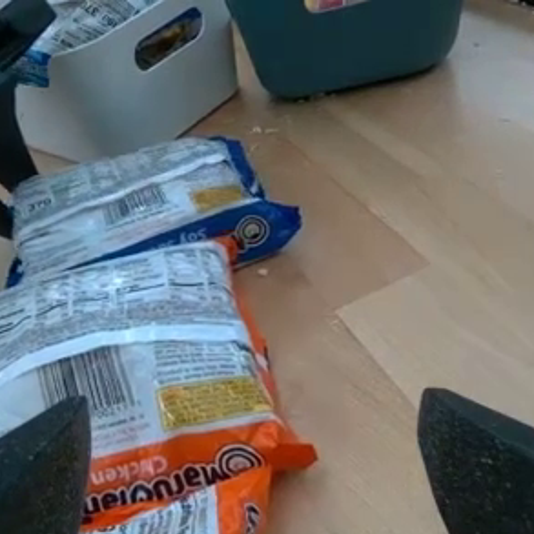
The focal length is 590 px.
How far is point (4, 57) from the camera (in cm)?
29.4
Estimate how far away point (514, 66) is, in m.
0.35
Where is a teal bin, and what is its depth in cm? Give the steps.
Pixel: (369, 42)
Opposite edges: (246, 49), (451, 49)
Apparent size = 451 − 246 = 205 px
Actual size ≈ 12.6 cm
Depth = focal length × actual size ÷ apparent size = 590 × 12.6 ÷ 205 = 36.3 cm
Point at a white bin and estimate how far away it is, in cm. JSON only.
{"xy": [113, 108], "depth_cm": 35.4}
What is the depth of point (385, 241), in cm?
27.6
